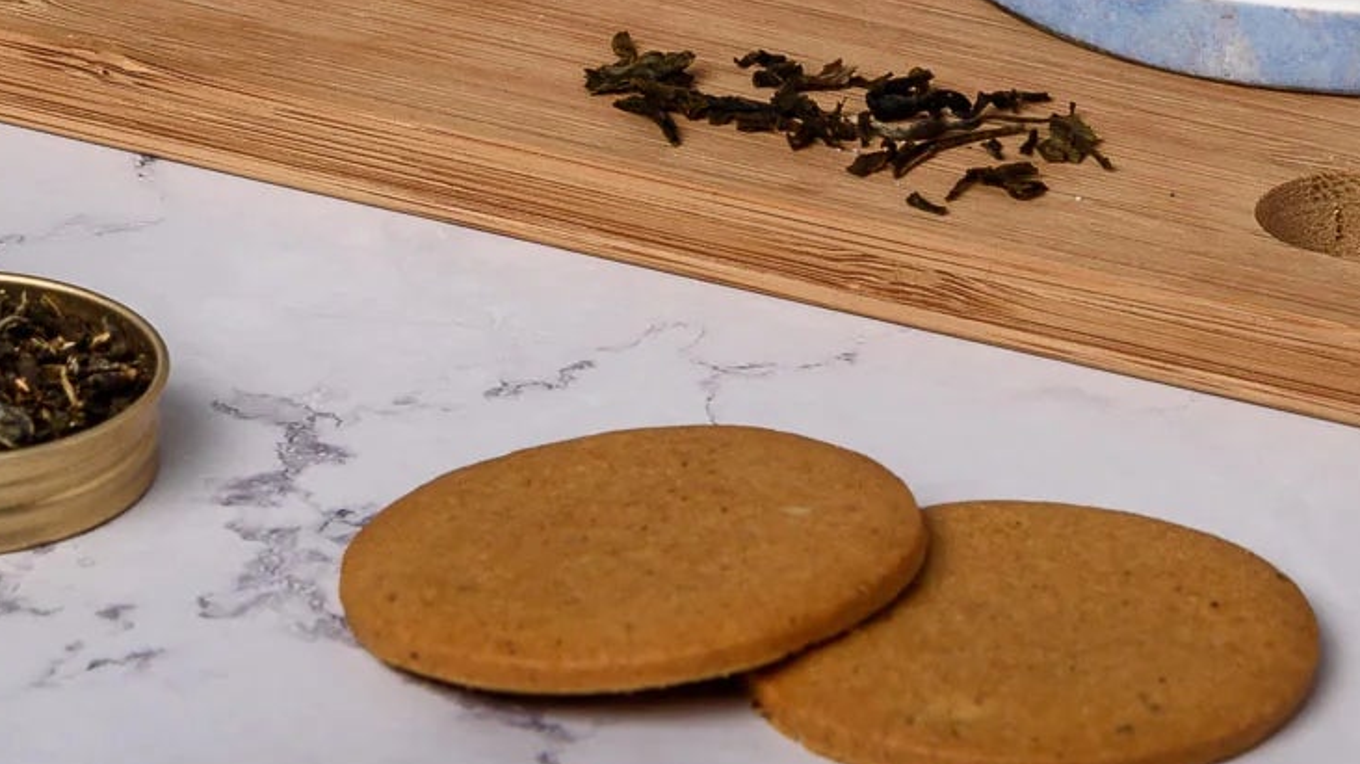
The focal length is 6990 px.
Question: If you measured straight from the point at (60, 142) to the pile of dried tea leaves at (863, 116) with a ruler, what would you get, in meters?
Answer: 0.08 meters

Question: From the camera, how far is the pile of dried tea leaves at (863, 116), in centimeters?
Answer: 65 centimeters

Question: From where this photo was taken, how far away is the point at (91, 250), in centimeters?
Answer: 64 centimeters

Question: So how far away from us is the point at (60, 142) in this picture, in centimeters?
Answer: 66 centimeters

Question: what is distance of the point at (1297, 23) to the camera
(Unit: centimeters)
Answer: 65 centimeters

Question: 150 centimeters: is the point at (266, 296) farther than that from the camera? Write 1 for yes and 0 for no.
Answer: 0

